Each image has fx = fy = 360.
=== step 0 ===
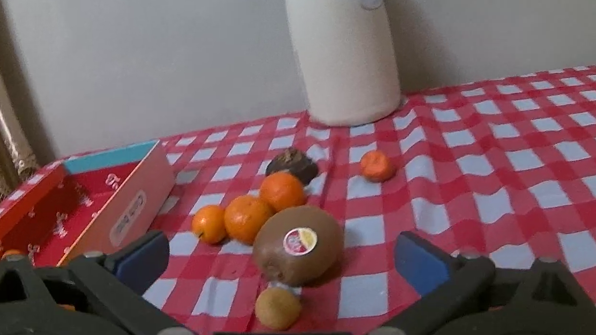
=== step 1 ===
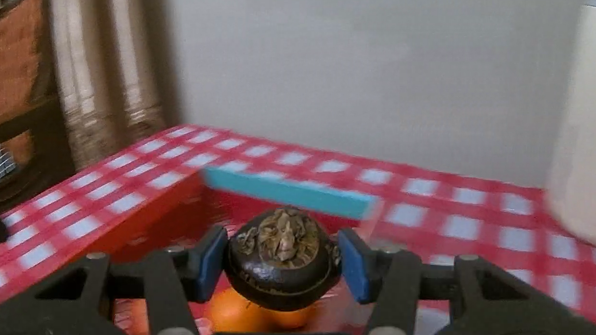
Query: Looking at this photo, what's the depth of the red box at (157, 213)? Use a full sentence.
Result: Relative to the camera, the red box at (157, 213) sits at a depth of 10.8 inches.
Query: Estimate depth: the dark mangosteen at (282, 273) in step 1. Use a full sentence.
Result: The distance between the lens and the dark mangosteen at (282, 273) in step 1 is 4.3 inches.
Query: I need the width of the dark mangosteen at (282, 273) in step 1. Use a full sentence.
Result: To grasp the dark mangosteen at (282, 273) in step 1, the gripper must open about 1.4 inches.
